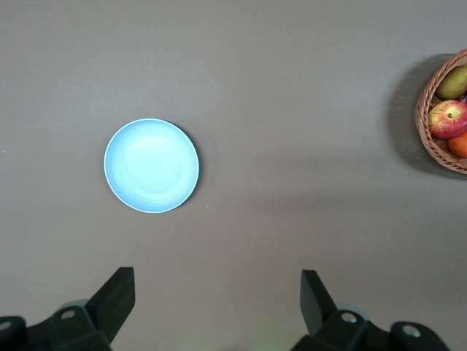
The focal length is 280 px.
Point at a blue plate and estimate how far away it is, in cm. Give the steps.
Pixel: (152, 165)
Endpoints: (103, 165), (199, 165)
Size in the image = 199 - 103 = 96 px
Physical size: about 20.1 cm
Depth = focal length * physical size / size in the image = 280 * 20.1 / 96 = 58.6 cm
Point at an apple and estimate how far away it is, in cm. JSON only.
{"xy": [449, 119], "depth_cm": 52.8}
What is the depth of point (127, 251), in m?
0.648
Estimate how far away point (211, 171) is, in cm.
61.8
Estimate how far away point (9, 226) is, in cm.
63.5
